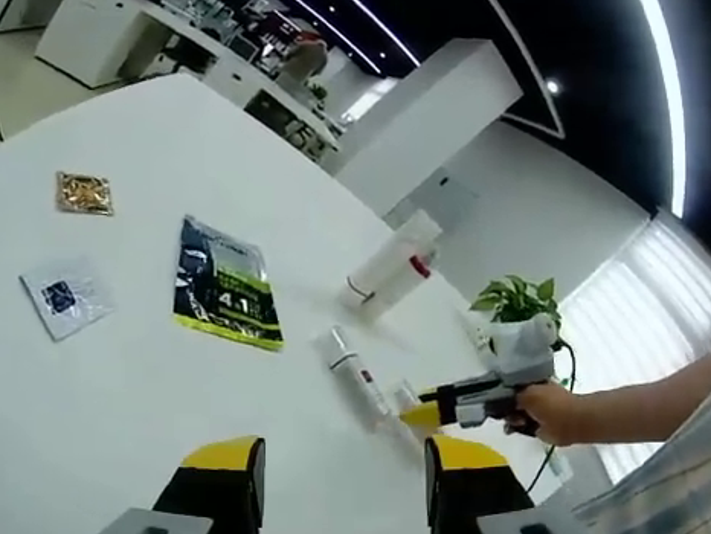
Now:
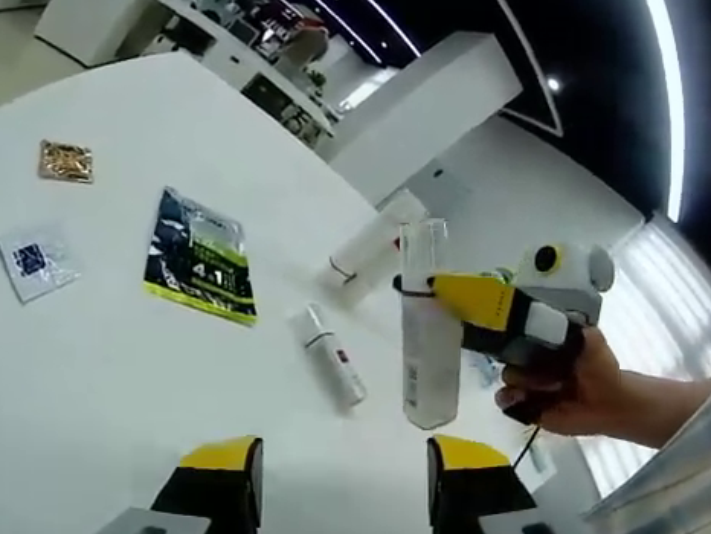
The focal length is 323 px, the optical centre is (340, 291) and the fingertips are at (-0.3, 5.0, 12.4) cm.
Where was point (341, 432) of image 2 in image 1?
[367, 450]
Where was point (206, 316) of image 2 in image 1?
[235, 345]
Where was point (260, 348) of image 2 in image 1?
[287, 373]
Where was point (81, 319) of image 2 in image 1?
[115, 355]
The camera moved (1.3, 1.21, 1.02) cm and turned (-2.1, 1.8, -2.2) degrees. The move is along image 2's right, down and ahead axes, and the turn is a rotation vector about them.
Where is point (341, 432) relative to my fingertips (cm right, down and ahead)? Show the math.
Same point in image 1: (367, 450)
Lens distortion: too large to triangulate
Estimated depth ~ 30.1 cm
Right of the camera ~ 0.0 cm
Down from the camera ~ 14.1 cm
Offset = (right, down, depth) - fingertips = (0.0, 14.1, 30.1) - (-0.3, 5.0, 12.4) = (0.3, 9.1, 17.7) cm
Between the fingers? no
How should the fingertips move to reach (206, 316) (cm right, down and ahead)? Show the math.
Same point in image 1: (235, 345)
Lens distortion: too large to triangulate
Estimated depth ~ 26.1 cm
Right of the camera ~ -11.6 cm
Down from the camera ~ 2.2 cm
Offset = (right, down, depth) - fingertips = (-11.6, 2.2, 26.1) - (-0.3, 5.0, 12.4) = (-11.3, -2.8, 13.7) cm
Between the fingers? no
